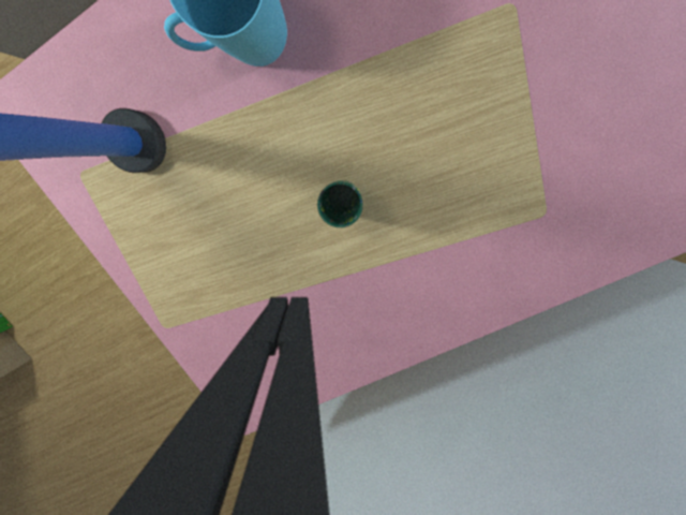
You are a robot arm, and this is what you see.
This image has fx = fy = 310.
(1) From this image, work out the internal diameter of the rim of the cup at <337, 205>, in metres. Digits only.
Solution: 0.053
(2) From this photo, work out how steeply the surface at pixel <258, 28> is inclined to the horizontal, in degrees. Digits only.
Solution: 89
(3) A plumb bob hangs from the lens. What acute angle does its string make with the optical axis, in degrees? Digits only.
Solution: 17
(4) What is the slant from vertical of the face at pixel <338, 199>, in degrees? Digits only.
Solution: 90
